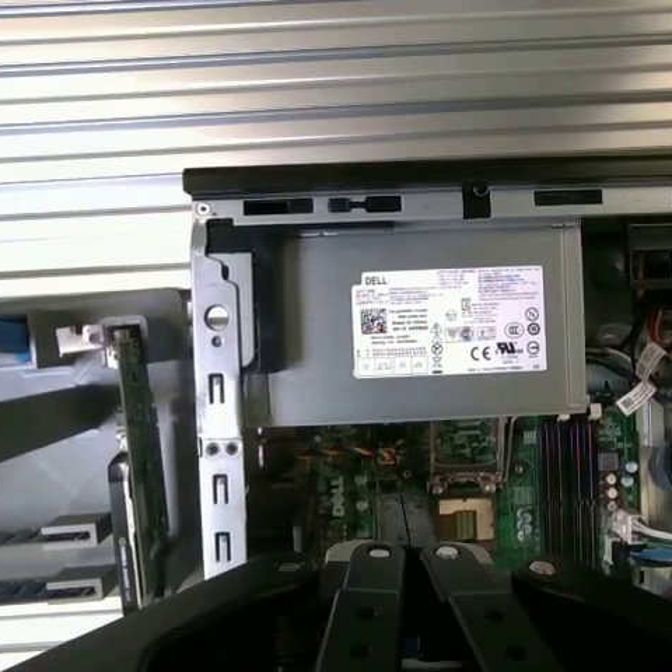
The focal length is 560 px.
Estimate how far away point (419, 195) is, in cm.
21.2
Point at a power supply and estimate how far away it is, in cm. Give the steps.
Position in the image: (447, 321)
Edges: (280, 329), (583, 314)
Span in pixels = sqrt((583 - 280)^2 + (329 - 314)^2) = 303 px
Actual span ≈ 12.3 cm
Distance = focal length * actual span / span in pixels = 560 * 12.3 / 303 = 22.7 cm
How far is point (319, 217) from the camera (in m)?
0.212
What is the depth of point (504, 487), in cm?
36.9
